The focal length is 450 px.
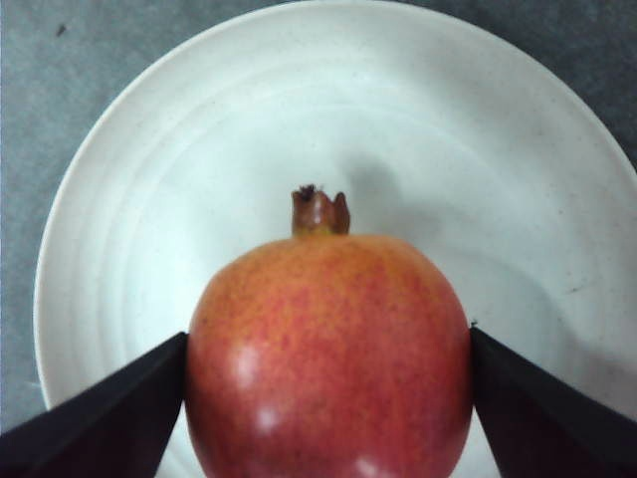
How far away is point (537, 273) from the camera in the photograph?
0.15 metres

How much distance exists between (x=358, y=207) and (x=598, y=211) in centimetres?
7.7

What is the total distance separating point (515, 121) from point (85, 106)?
6.35 inches

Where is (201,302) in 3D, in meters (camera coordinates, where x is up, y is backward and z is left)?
(-0.016, -0.110, 0.031)

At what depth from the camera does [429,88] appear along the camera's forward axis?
5.83 inches

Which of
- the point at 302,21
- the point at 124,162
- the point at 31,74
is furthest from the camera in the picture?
the point at 31,74

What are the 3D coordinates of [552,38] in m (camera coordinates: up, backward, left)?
(0.065, -0.148, -0.074)

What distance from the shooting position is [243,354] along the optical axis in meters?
0.09

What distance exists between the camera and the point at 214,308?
10.2 cm

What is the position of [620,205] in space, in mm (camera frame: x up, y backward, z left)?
(10, -142, -92)

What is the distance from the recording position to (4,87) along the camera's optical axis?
18.7cm

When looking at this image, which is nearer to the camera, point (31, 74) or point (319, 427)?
point (319, 427)

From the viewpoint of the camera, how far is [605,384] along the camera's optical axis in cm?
14.6

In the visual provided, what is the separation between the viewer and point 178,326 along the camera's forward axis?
173 mm

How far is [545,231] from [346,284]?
0.09 meters

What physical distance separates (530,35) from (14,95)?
200 mm

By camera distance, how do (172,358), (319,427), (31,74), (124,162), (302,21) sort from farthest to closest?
(31,74), (124,162), (302,21), (172,358), (319,427)

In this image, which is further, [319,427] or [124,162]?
[124,162]

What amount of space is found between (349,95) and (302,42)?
0.076ft

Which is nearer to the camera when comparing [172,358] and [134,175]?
[172,358]

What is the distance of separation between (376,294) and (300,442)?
3.3cm

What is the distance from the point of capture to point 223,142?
6.46 inches

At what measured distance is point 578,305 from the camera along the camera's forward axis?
0.483 ft
